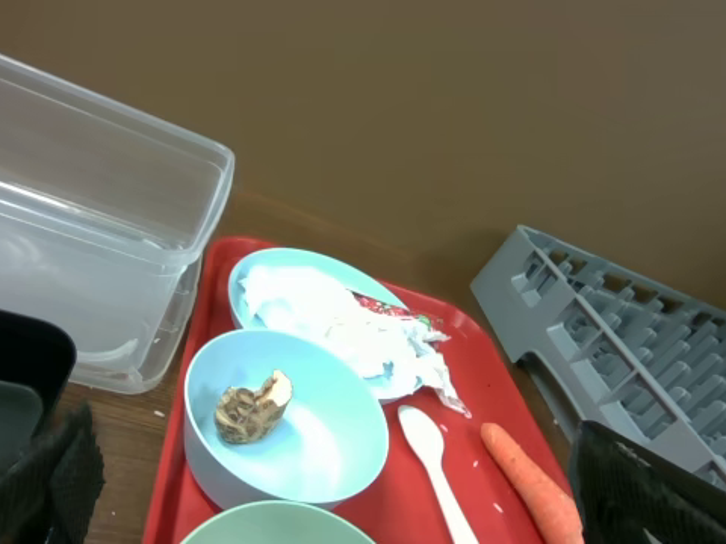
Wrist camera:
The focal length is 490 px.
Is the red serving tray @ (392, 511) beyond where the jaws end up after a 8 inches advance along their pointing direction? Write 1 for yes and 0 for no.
0

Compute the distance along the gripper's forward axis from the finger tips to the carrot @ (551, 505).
The carrot @ (551, 505): 6.2 inches.

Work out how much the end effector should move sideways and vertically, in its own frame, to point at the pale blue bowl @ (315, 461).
The in-plane displacement from the gripper axis to the pale blue bowl @ (315, 461) amounts to 0.4 inches to the left and 6.4 inches down.

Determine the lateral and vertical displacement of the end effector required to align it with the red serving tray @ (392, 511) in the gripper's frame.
Jog 1.4 inches to the right and 7.6 inches down.

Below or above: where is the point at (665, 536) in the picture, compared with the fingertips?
The point at (665, 536) appears below the fingertips in the picture.

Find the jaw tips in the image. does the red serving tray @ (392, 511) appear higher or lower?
In the image, the red serving tray @ (392, 511) appears lower than the jaw tips.

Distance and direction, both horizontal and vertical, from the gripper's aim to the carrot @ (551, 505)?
That's 5.8 inches to the right and 8.5 inches down.

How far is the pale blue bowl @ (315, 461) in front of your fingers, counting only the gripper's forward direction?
About 5.8 inches along the axis.

